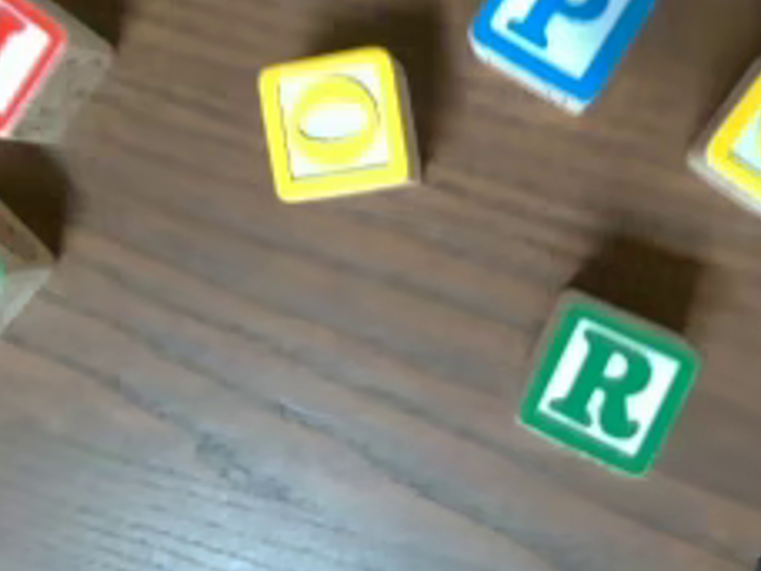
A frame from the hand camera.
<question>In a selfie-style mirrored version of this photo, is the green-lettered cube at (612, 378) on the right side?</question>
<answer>No.</answer>
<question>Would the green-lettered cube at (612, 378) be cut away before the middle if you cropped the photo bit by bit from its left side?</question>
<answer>No.</answer>
